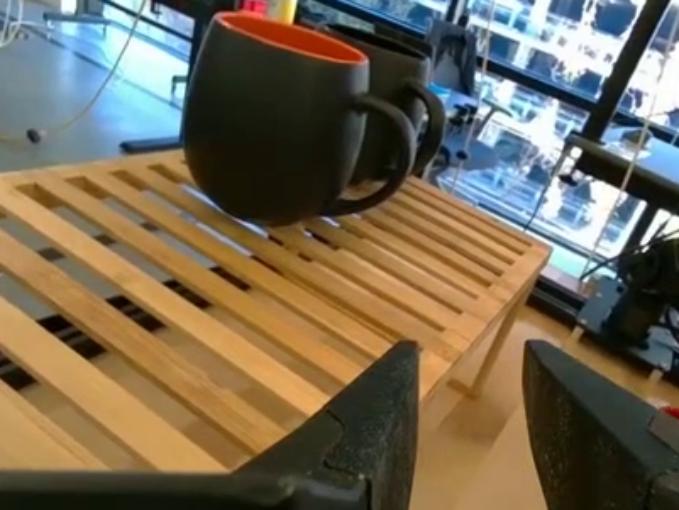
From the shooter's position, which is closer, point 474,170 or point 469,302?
point 469,302

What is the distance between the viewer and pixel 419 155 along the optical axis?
0.405 metres

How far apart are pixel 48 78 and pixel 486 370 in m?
3.636

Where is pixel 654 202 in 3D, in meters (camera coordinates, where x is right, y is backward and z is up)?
(0.656, -1.063, 0.111)

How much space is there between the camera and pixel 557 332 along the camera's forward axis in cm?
67.9

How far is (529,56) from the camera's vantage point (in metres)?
3.169

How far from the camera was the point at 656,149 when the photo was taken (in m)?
1.259

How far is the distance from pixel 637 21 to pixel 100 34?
4211mm

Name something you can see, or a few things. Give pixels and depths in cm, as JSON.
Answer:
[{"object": "slats", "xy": [366, 287], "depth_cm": 32.3}]

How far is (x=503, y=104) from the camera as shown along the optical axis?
10.870ft

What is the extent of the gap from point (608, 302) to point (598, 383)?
0.741 metres

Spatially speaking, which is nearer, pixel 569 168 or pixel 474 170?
pixel 569 168

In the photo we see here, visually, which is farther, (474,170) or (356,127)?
(474,170)

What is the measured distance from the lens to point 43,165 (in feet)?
8.367

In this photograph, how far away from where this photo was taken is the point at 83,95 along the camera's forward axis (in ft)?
11.091

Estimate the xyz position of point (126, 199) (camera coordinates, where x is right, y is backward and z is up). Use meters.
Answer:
(-0.120, -0.332, 0.032)

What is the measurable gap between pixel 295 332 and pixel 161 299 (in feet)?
0.203

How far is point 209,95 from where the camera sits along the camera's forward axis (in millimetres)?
309
